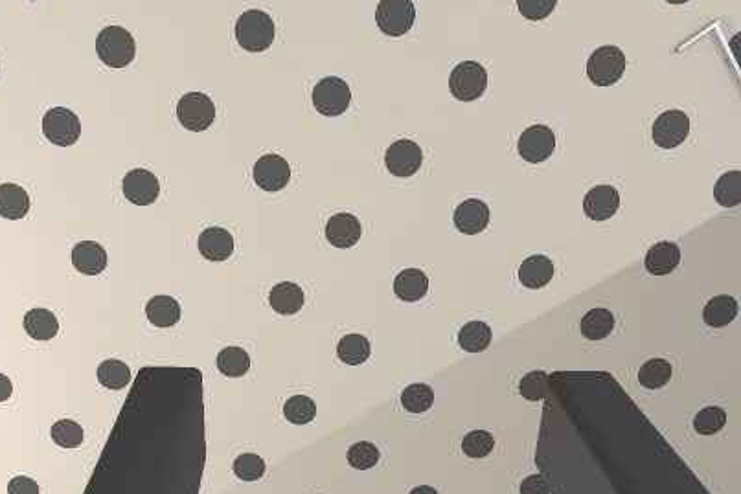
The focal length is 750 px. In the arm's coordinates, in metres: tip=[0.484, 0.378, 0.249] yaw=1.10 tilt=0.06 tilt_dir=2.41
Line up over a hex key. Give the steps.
Hex key: pixel (730, 59)
Going straight down, the gripper lands at: (324, 210)
Gap right in the image ≈ 0.186 m
Gap up in the image ≈ 0.072 m
Image right, in the arm's axes = (cos(yaw), sin(yaw)) = (cos(1.10), sin(1.10)) = (0.454, 0.891)
Image up, in the arm's axes = (-sin(yaw), cos(yaw)) = (-0.891, 0.454)
Move = gap right × image right + gap up × image up = 0.186 × (0.454, 0.891) + 0.072 × (-0.891, 0.454) = (0.020, 0.198) m
New position = tip + move = (0.484, 0.378) + (0.020, 0.198) = (0.504, 0.576) m
Distance to move = √(0.020² + 0.198²) = 0.199 m
Already lined up (within 0.02 m)? 0.199 ≥ 0.02, so no
